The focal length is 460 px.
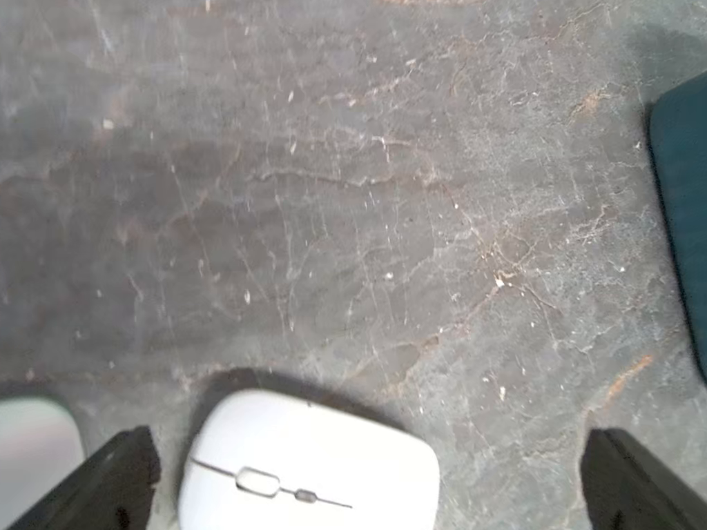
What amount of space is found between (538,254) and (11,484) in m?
0.26

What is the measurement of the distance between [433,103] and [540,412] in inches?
6.79

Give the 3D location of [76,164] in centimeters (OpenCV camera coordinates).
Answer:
(-10.7, -3.7, 17.8)

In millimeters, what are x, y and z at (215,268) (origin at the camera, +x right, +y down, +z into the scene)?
(-58, 0, 198)

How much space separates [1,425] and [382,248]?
157 mm

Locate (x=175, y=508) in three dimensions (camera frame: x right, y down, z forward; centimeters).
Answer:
(-6.6, 8.3, 18.7)

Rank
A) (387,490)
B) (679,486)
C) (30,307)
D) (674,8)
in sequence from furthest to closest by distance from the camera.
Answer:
(674,8) > (387,490) > (30,307) > (679,486)

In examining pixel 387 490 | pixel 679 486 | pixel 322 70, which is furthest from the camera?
pixel 322 70

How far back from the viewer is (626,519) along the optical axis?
90mm

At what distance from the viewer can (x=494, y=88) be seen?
277 millimetres

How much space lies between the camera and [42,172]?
174 millimetres

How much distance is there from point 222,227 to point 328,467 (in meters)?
0.10

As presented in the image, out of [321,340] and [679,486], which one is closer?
[679,486]

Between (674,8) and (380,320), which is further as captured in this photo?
(674,8)

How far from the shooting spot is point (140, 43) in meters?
0.19

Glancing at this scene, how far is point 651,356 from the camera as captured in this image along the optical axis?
31.5 centimetres

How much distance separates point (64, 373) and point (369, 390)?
123 millimetres

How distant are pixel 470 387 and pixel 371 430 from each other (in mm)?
72

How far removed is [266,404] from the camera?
0.614 feet

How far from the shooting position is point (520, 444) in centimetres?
26.0

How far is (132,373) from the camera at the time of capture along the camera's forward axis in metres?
0.18

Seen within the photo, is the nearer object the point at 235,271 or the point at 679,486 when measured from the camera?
the point at 679,486

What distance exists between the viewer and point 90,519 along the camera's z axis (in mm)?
89
